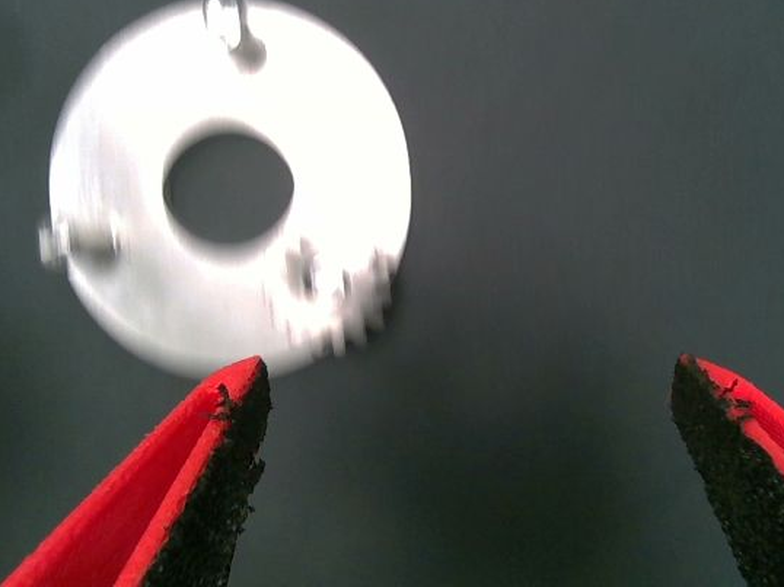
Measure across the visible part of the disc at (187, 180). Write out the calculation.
True span: about 13.7 cm
Edges: (52, 163), (410, 210)
Apparent span = sqrt((410 - 52)^2 + (210 - 163)^2) = 361 px
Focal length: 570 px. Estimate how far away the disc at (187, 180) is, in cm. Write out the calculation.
Distance = focal length * true span / apparent span = 570 * 13.7 / 361 = 21.6 cm
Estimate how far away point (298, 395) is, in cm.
21.5
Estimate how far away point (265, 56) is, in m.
0.210
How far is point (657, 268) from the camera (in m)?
0.217
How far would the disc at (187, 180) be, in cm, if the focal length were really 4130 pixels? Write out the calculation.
Distance = focal length * true span / apparent span = 4130 * 13.7 / 361 = 156.7 cm
